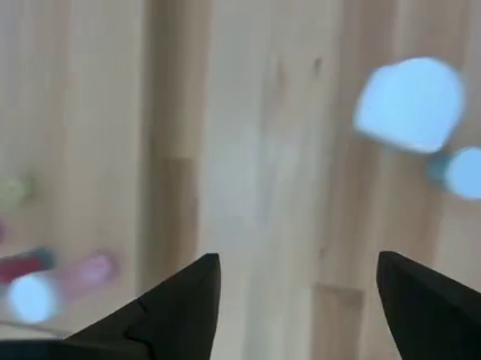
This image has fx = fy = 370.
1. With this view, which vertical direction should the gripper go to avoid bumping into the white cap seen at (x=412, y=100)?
down
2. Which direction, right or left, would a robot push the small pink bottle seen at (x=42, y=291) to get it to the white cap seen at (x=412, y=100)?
right
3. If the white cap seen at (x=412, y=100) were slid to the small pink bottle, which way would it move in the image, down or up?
down
